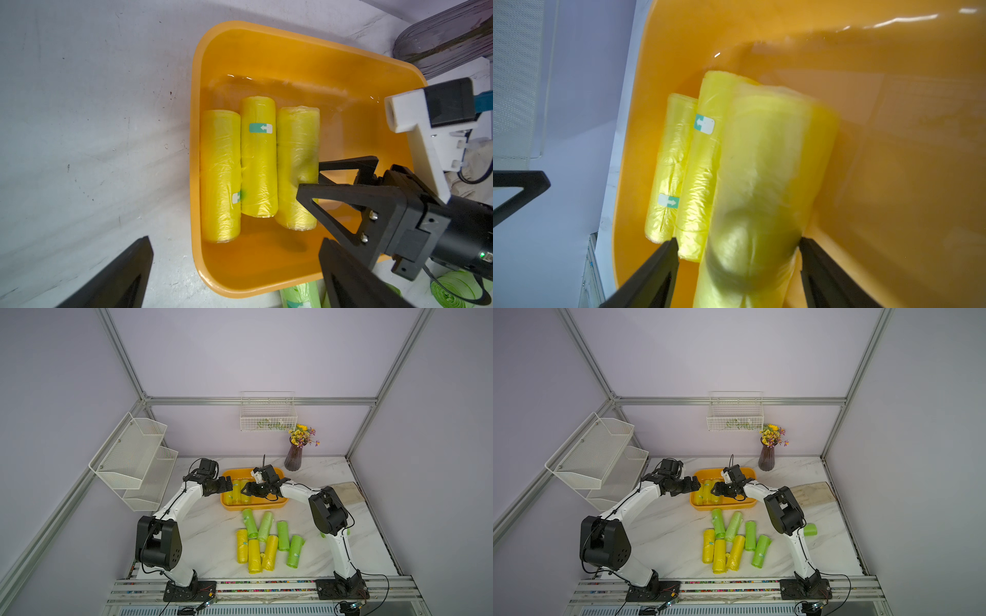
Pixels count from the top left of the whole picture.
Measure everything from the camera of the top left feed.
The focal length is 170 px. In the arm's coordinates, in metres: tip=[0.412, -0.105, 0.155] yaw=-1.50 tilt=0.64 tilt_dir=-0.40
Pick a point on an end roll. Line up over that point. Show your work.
End roll: pixel (220, 175)
Where the gripper would land: (218, 213)
Offset right in the image ≈ 0.001 m
Offset up in the image ≈ 0.035 m
Image right, in the arm's axes = (cos(yaw), sin(yaw)) = (cos(-1.50), sin(-1.50)) = (0.071, -0.997)
Image up, in the arm's axes = (-sin(yaw), cos(yaw)) = (0.997, 0.071)
Move = offset right × image right + offset up × image up = 0.001 × (0.071, -0.997) + 0.035 × (0.997, 0.071) = (0.035, 0.001) m
New position = tip + move = (0.412, -0.105) + (0.035, 0.001) = (0.447, -0.104) m
Length of the move = √(0.035² + 0.001²) = 0.035 m
Lined up to begin with (within 0.02 m)? 0.035 ≥ 0.02, so no
